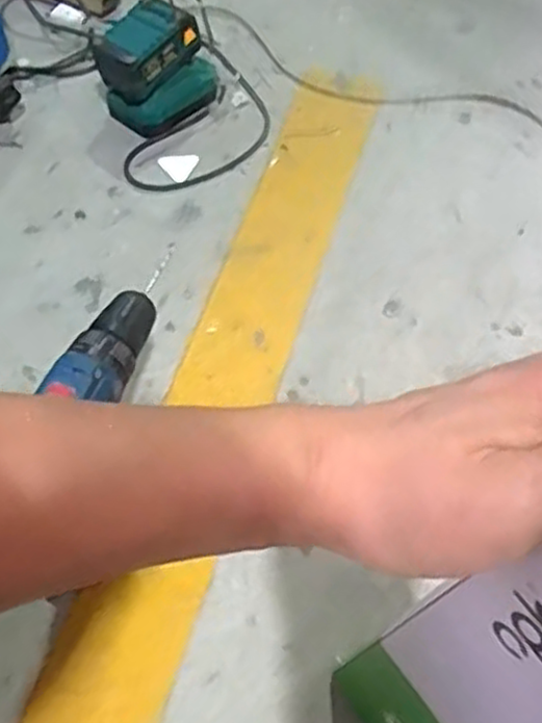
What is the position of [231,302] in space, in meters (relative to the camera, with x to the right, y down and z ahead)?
(-0.043, -0.064, 0.804)

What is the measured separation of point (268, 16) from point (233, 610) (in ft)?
2.870

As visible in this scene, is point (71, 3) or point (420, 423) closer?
point (420, 423)

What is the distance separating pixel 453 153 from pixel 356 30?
0.925ft

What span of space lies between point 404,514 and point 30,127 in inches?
34.86

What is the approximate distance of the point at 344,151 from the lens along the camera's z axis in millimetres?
930

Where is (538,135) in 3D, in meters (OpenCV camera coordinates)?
(0.330, -0.280, 0.947)

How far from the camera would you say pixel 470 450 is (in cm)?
21.4

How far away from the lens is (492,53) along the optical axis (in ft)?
3.428

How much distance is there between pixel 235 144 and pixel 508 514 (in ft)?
2.634

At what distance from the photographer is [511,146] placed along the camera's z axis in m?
0.942

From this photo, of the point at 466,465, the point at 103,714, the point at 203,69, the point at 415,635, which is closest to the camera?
the point at 466,465

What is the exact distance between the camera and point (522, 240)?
864mm

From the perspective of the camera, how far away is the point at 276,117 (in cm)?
97.7

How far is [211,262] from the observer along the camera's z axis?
0.829 m

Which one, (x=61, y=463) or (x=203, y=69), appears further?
(x=203, y=69)

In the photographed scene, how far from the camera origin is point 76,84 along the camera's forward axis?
100.0 cm

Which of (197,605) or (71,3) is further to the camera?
(71,3)

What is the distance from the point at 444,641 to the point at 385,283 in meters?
0.465

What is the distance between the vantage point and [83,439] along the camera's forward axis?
0.775 ft

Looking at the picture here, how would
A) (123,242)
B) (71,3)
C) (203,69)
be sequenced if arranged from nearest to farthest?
1. (123,242)
2. (203,69)
3. (71,3)

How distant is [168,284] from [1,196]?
246mm

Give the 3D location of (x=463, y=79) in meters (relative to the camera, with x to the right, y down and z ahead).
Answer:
(0.256, -0.376, 1.012)
